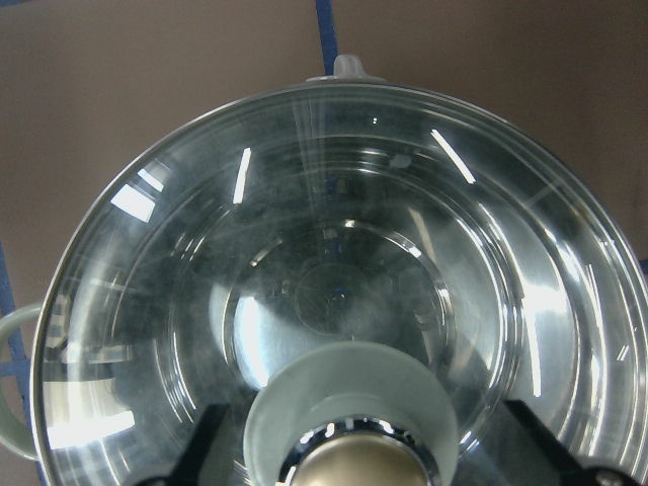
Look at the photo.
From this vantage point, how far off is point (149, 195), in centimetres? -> ~18.2 centimetres
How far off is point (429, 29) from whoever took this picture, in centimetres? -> ~29.7 centimetres
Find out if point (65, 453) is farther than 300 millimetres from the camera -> no
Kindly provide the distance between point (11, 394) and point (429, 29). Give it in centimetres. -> ~37.1 centimetres
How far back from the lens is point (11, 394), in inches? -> ~12.5 inches
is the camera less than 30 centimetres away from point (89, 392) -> yes
